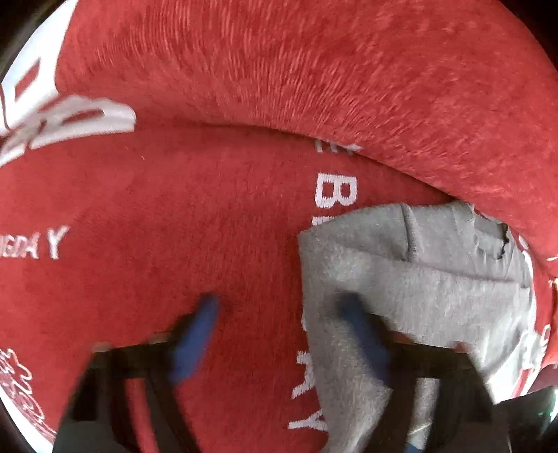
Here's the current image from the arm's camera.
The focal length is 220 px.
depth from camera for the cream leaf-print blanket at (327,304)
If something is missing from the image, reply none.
none

Find a red blanket. Give the pixel, then the depth in meters. If something is missing from the image, reply none.
(174,215), 0.130 metres

